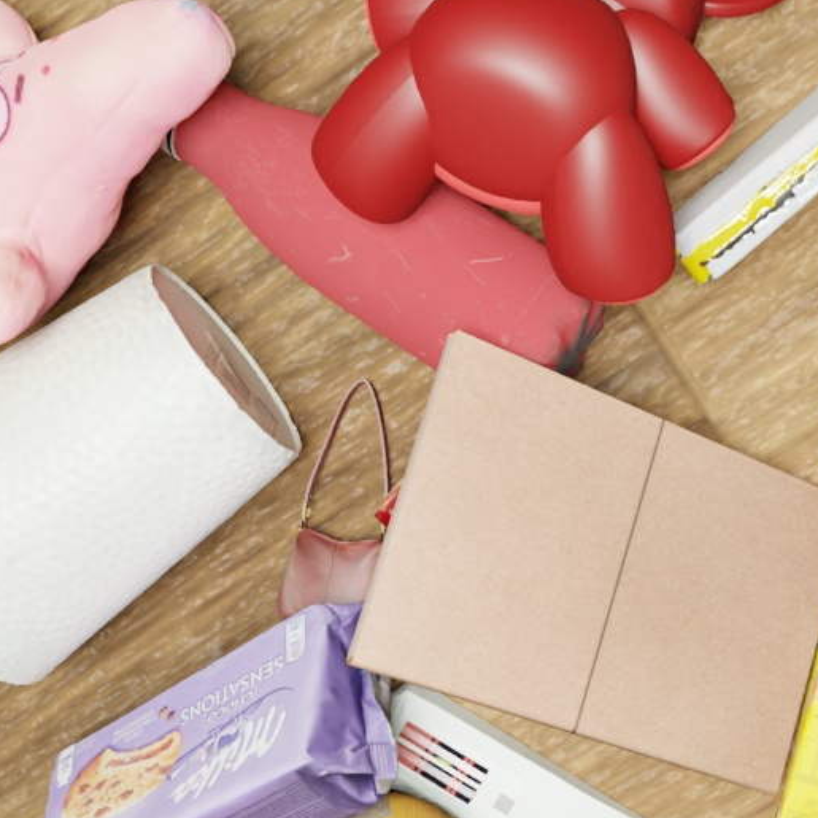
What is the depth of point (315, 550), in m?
0.684
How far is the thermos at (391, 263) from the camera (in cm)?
65.6
